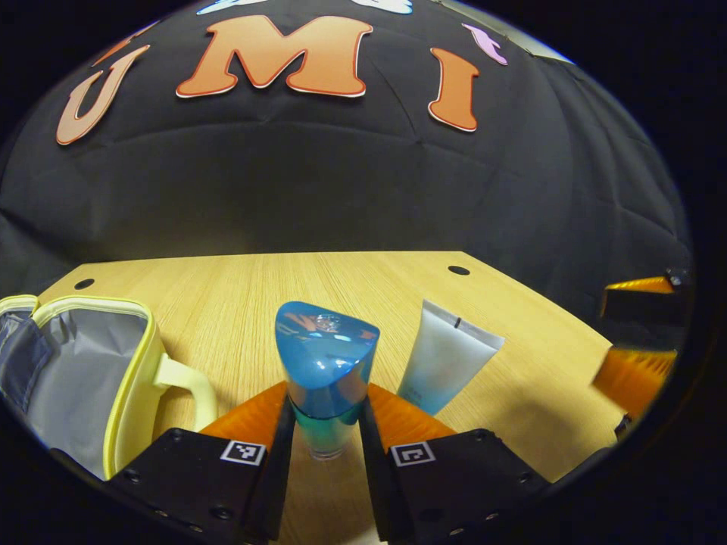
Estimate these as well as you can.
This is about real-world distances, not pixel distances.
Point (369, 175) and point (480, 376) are 47.7 centimetres apart.
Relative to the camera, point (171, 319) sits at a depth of 26.3 centimetres.
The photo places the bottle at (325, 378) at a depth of 7.7 centimetres.
